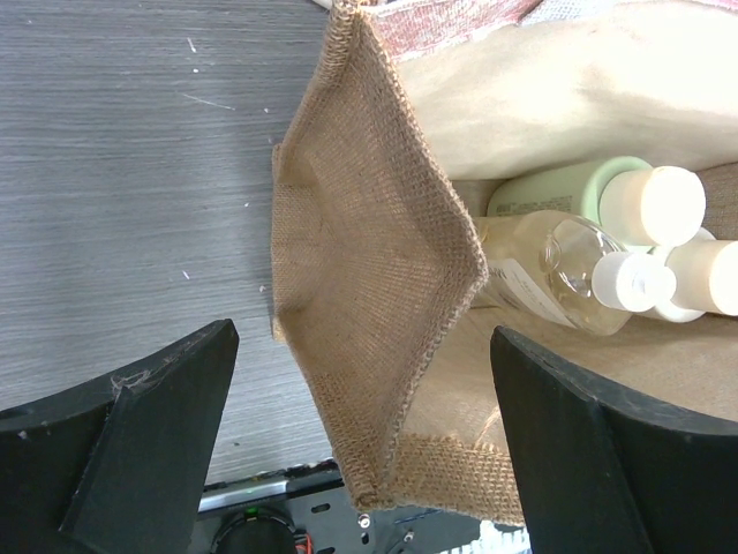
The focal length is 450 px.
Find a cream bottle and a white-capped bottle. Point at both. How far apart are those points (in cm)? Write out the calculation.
Cream bottle: pixel (647, 207), depth ≈ 25.3 cm
White-capped bottle: pixel (557, 268), depth ≈ 25.9 cm
Offset in the image plane ≈ 6.0 cm
Depth offset = 25.9 − 25.3 = 0.6 cm
Total distance = √(offset in the image plane² + depth offset²) = √(6.0² + 0.6²) = 6.0 cm
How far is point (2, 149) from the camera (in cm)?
29.7
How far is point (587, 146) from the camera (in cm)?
30.4
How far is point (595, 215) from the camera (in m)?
0.278
